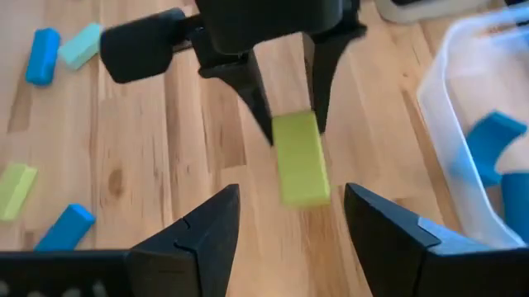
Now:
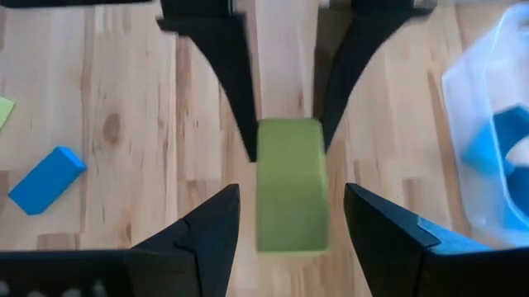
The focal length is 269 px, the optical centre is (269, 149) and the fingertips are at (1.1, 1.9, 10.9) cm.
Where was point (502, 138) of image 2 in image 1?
[485, 146]
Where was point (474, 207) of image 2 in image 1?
[469, 220]
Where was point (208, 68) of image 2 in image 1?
[196, 116]
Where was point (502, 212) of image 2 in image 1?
[489, 223]
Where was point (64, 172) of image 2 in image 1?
[76, 226]
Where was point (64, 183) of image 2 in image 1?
[76, 236]
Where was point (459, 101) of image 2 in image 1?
[434, 114]
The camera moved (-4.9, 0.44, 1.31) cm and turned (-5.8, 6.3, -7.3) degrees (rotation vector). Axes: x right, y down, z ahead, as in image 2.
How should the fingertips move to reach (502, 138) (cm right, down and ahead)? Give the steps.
Same point in image 1: (485, 146)
Lens distortion: small
Without the rotation = (485, 146) rotated by (5.8, -6.3, 7.3) degrees = (441, 144)
Disparity in x = 441 - 502 = -61 px
Pixels from centre = 441 - 269 = 172 px
Depth = (focal length * move right - pixels from centre * move ahead) / disparity = (269 * (-4.9) - 172 * 1.31) / (-61) = (-1318.1 - 225.32) / (-61) = -1543.42 / (-61) = 25.3 cm
Right of the camera: about 22.3 cm
Down from the camera: about -1.1 cm
From the fingertips = (right, down, depth) - fingertips = (22.3, -1.1, 25.3) - (1.1, 1.9, 10.9) = (21.2, -3.0, 14.4) cm
Between the fingers? no
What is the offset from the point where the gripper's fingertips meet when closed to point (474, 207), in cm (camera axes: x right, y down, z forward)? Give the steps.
Same point in image 1: (469, 220)
Lens distortion: small
Without the rotation = (469, 220) rotated by (5.8, -6.3, 7.3) degrees = (415, 208)
Disparity in x = 415 - 474 = -59 px
Pixels from centre = 415 - 269 = 146 px
Depth = (focal length * move right - pixels from centre * move ahead) / disparity = (269 * (-4.9) - 146 * 1.31) / (-59) = (-1318.1 - 191.26) / (-59) = -1509.36 / (-59) = 25.6 cm
Right of the camera: about 19.9 cm
Down from the camera: about 5.6 cm
From the fingertips = (right, down, depth) - fingertips = (19.9, 5.6, 25.6) - (1.1, 1.9, 10.9) = (18.8, 3.7, 14.7) cm
Between the fingers? no
